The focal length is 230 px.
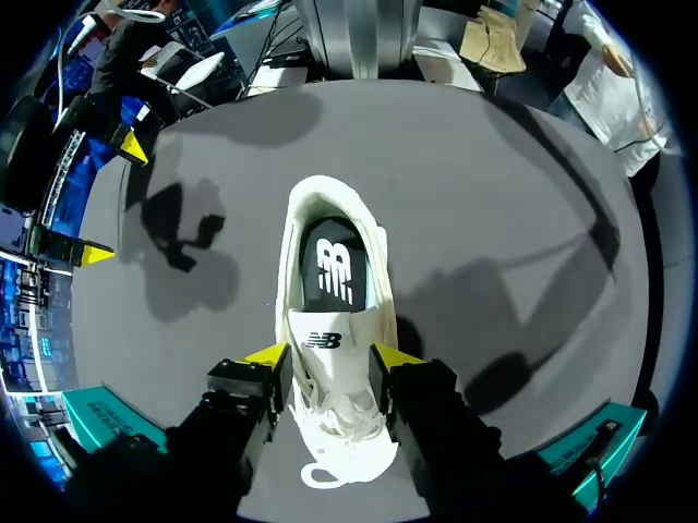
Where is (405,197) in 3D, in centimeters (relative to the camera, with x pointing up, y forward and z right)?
(7.3, 25.4, 7.3)

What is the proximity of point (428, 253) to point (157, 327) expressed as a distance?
391 millimetres

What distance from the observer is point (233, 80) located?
135.2 cm

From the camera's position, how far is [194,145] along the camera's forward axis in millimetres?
313

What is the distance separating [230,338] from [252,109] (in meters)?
0.360

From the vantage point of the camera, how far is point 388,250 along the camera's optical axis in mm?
245

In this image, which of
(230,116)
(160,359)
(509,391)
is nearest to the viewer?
(509,391)

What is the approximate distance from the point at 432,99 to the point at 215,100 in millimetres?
1894

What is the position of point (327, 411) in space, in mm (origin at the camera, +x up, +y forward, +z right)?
(-115, 150, -11)

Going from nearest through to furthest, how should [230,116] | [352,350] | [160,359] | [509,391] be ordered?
[352,350], [509,391], [160,359], [230,116]

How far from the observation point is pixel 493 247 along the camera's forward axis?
232mm

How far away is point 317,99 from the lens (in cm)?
29.9

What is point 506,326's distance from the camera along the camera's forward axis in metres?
0.213

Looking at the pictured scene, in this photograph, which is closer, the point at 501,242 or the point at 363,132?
the point at 501,242

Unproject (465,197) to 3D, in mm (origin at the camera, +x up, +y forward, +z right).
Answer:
(77, 246, 150)

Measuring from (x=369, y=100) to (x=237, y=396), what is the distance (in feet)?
1.232

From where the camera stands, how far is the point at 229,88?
1.340 meters

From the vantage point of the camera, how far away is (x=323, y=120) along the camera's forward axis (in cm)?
28.9

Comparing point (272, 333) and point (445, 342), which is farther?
point (272, 333)

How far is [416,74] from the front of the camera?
55.9 cm

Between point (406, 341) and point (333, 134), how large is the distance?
274 mm

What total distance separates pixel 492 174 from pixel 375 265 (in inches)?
9.22

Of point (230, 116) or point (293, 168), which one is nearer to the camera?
point (293, 168)
